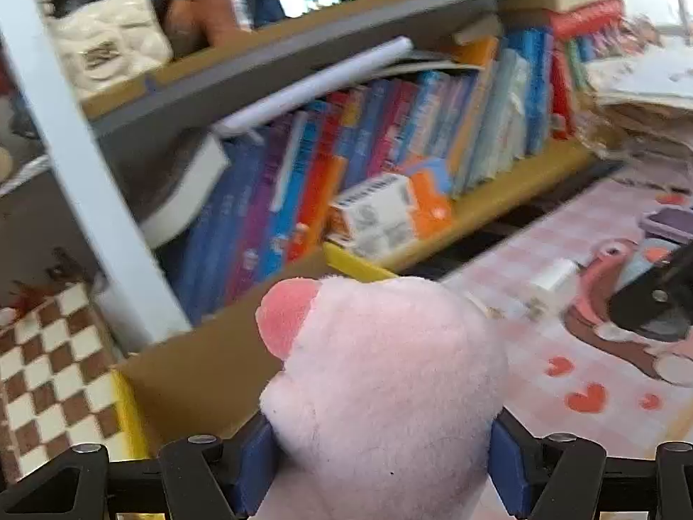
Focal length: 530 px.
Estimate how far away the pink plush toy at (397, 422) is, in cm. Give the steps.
Real size ≈ 5.7 cm
Edge pixels: (264, 416), (490, 427)
Size in pixels = √((490 - 264)² + (427 - 416)²) = 226 px
Depth = focal length · real size / size in pixels = 530 · 5.7 / 226 = 13.4 cm
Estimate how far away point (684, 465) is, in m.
0.082
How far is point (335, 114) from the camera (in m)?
0.593
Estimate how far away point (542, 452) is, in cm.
10.4
